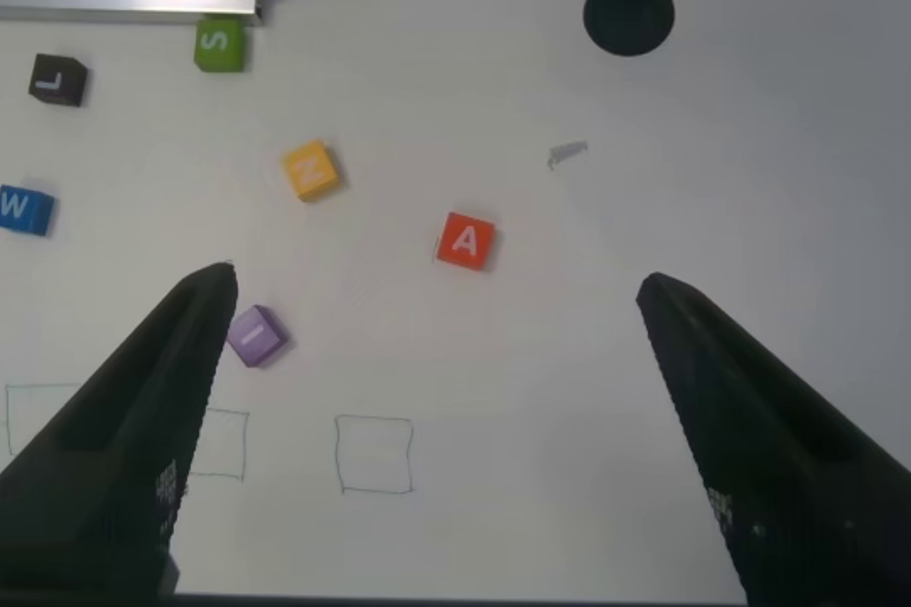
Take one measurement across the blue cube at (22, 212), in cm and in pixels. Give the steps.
Real span ≈ 2.8 cm
Edges: (18, 229), (28, 190)
Apparent span = √((28 - 18)² + (229 - 190)²) = 40 px
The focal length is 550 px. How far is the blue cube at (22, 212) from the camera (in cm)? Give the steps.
Distance from the camera = focal length · real span / apparent span = 550 · 2.8 / 40 = 38.5 cm
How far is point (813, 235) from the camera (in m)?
0.344
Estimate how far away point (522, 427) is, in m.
0.349
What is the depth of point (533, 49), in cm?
36.8
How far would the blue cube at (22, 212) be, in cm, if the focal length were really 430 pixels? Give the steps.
Distance from the camera = focal length · real span / apparent span = 430 · 2.8 / 40 = 30.1 cm
